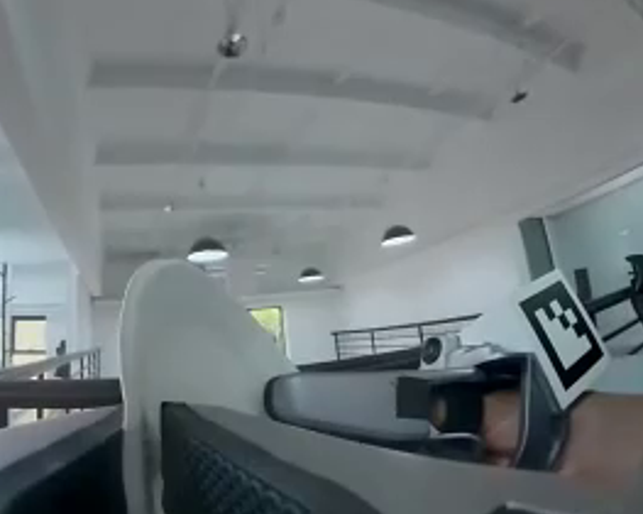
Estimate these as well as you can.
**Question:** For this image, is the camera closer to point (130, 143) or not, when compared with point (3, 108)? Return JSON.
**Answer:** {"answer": false}

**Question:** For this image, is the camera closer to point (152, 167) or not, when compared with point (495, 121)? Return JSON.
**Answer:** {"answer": true}

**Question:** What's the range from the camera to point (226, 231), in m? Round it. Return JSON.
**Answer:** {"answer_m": 7.4}

